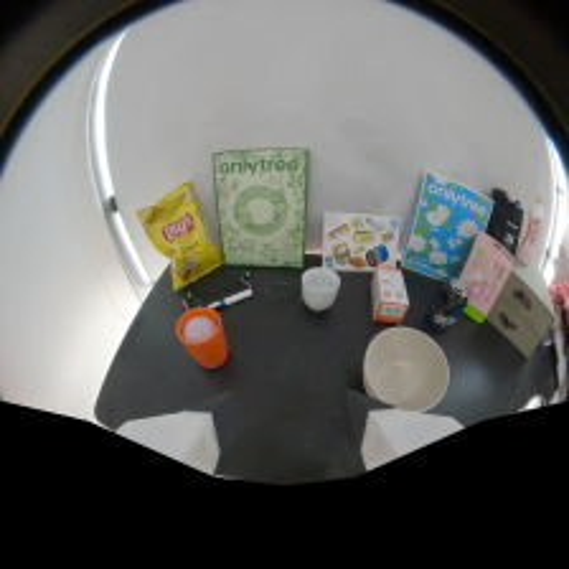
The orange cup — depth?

31.4 centimetres

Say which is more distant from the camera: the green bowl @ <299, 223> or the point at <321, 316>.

This image doesn't seem to have a green bowl in it.

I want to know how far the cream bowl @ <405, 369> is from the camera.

33.2 centimetres

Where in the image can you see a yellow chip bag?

<181, 232>

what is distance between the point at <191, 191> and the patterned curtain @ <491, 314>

This photo doesn't show any patterned curtain.

